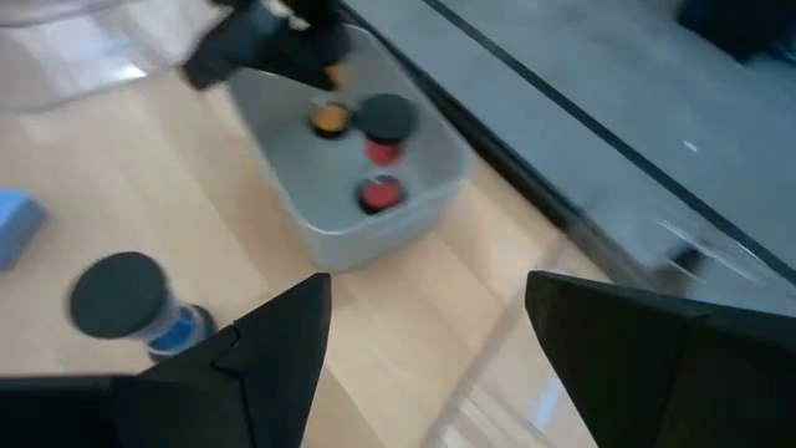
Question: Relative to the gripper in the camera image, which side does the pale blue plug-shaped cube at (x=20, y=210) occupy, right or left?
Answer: left

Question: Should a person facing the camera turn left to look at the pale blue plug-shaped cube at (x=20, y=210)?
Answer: no

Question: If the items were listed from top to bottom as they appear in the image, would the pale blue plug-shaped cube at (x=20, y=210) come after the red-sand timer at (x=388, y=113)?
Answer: yes

